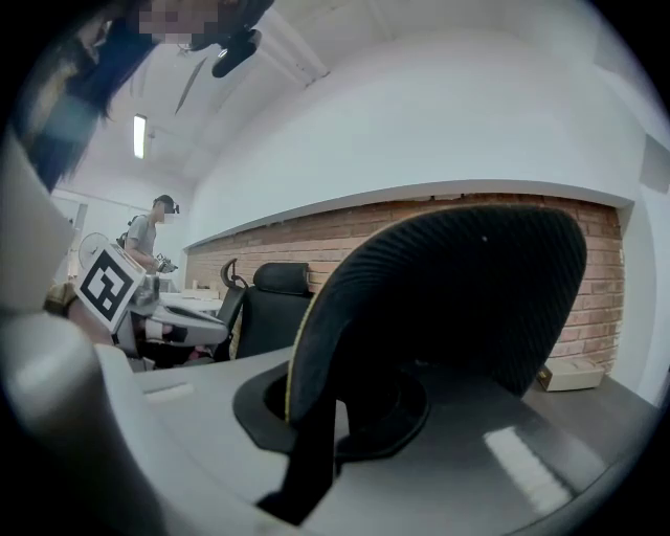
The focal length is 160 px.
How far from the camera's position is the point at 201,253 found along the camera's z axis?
2.059 meters

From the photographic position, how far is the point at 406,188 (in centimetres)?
50.0

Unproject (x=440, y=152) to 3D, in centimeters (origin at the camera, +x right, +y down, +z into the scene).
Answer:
(34.6, -38.5, 41.7)

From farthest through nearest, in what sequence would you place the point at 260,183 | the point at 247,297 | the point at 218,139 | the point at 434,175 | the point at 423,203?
the point at 218,139 > the point at 260,183 > the point at 247,297 > the point at 423,203 > the point at 434,175

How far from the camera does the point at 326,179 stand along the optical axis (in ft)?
2.172

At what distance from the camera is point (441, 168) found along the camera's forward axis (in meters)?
0.418

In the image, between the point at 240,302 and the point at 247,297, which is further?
the point at 247,297

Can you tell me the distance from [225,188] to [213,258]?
0.877 m

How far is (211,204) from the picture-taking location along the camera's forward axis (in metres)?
1.638

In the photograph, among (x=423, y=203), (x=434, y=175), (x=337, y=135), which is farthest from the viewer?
(x=337, y=135)

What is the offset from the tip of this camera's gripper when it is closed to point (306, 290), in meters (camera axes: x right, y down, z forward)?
(-0.145, 0.067, 0.615)

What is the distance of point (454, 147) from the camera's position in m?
0.389

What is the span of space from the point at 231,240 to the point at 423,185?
5.462 feet

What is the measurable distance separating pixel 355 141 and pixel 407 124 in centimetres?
23.6

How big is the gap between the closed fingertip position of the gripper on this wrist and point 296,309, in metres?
0.674

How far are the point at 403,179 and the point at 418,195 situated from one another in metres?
0.092

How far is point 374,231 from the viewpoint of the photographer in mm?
673

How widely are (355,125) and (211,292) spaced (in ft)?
6.233

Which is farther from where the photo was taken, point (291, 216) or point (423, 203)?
point (291, 216)

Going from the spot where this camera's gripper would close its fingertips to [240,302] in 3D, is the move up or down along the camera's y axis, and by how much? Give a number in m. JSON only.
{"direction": "down", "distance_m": 0.139}

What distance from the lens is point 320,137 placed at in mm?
718

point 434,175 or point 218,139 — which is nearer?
point 434,175

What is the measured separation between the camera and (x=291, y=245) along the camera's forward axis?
3.044 feet

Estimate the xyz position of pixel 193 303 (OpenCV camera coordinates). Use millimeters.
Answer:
(-1252, 329, 1053)

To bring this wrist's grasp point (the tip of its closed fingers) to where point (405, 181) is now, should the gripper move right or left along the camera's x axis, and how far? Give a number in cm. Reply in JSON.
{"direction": "right", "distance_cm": 23.4}

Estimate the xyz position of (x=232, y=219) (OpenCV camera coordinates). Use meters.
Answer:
(-0.896, -0.386, 1.164)

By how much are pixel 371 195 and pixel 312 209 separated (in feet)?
1.020
